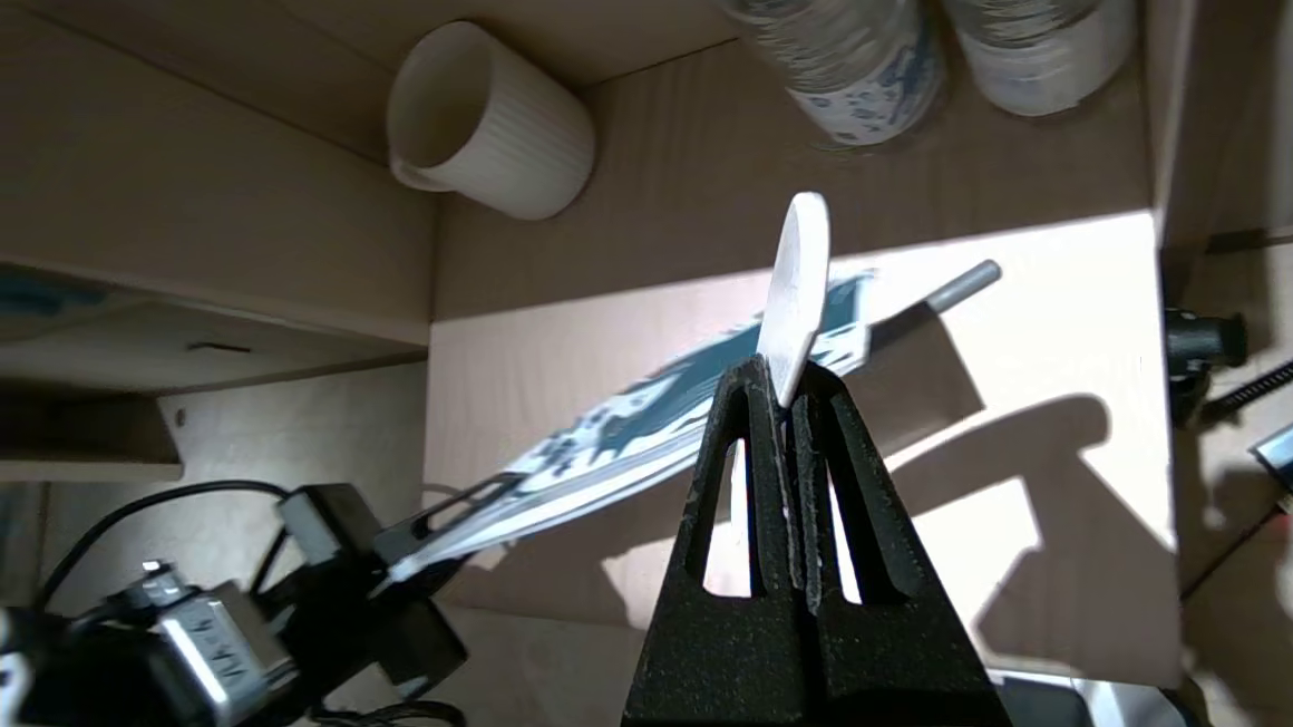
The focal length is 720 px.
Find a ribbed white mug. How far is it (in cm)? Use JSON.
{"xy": [527, 146], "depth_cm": 45.6}
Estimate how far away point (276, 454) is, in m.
1.732
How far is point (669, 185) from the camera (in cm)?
46.2
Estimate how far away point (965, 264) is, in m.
0.350
